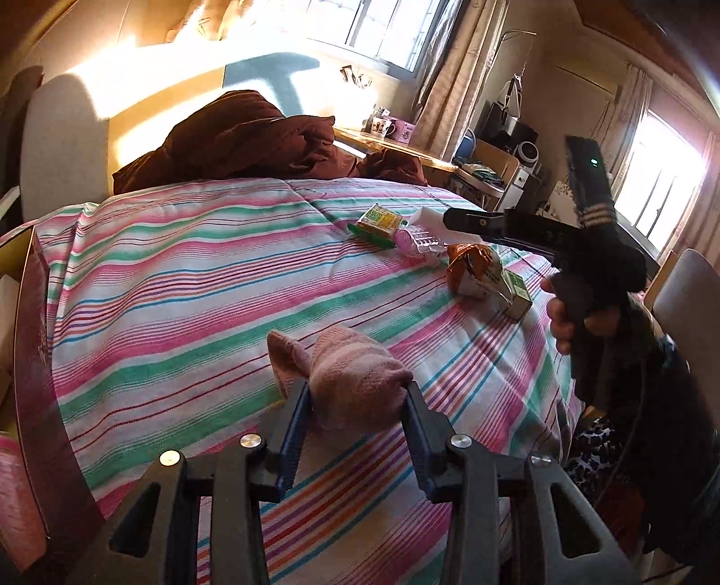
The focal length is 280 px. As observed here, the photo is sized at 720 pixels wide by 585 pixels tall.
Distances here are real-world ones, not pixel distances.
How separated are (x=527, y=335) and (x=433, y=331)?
133mm

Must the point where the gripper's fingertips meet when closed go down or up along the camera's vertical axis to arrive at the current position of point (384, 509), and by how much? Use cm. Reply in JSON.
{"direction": "down", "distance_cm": 6.2}

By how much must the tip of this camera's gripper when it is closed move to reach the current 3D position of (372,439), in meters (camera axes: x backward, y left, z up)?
(-0.010, -0.010, -0.034)

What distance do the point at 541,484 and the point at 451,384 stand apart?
0.137m

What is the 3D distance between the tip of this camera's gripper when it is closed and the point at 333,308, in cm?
9.4

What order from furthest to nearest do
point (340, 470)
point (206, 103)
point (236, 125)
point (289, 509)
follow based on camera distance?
1. point (206, 103)
2. point (236, 125)
3. point (340, 470)
4. point (289, 509)

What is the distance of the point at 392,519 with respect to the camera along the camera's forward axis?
0.355 ft

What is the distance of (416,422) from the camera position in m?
0.087

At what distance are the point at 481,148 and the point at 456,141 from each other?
0.596 metres

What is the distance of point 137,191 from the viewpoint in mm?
277

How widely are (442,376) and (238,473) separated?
0.532 feet

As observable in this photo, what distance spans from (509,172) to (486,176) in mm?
432

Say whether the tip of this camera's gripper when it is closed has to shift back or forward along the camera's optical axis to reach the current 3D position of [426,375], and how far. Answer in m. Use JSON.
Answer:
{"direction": "forward", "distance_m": 0.055}

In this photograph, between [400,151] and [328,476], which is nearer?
[328,476]

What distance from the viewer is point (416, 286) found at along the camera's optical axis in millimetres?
276

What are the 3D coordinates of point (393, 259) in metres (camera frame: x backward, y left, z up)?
(-0.306, -0.045, 0.062)

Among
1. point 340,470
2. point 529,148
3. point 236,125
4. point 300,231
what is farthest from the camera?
point 529,148

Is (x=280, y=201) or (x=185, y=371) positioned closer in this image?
(x=185, y=371)

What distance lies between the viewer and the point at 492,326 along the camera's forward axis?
10.24 inches

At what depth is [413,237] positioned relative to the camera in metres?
0.306

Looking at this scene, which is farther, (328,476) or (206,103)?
(206,103)

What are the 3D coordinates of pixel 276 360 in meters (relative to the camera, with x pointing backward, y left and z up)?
(-0.143, 0.042, -0.024)

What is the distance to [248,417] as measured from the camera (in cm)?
13.1

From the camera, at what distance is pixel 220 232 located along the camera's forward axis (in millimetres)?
246

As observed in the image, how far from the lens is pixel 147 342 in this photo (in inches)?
5.34

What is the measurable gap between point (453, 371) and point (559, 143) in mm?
3138

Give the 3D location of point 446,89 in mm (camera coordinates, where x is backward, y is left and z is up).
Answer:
(-1156, -541, 1326)
